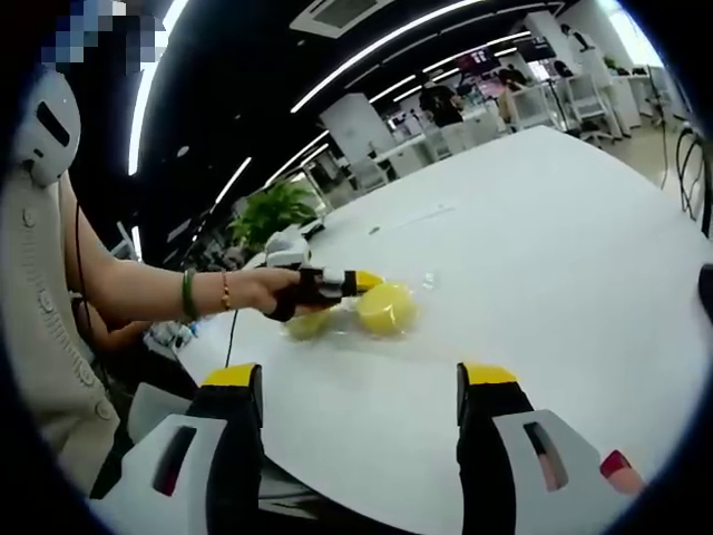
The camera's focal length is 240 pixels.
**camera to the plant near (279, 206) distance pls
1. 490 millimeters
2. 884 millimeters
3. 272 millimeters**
2

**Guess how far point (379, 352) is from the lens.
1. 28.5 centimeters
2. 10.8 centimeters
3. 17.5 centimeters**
1

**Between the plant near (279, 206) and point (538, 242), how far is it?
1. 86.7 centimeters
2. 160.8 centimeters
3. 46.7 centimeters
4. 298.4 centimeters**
1

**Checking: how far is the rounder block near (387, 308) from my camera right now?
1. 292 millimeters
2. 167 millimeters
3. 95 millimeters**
1

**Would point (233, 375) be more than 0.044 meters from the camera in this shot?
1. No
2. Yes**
2

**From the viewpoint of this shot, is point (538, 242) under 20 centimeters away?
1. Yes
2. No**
2

